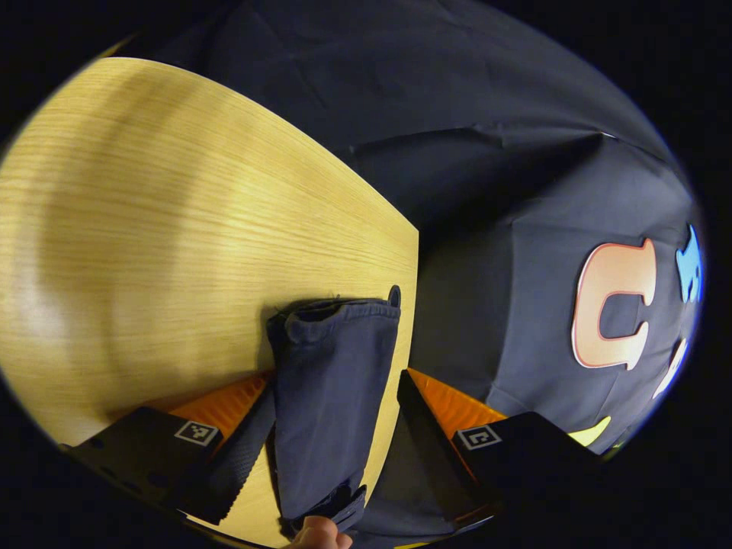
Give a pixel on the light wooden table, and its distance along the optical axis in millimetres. 168,229, 85 millimeters
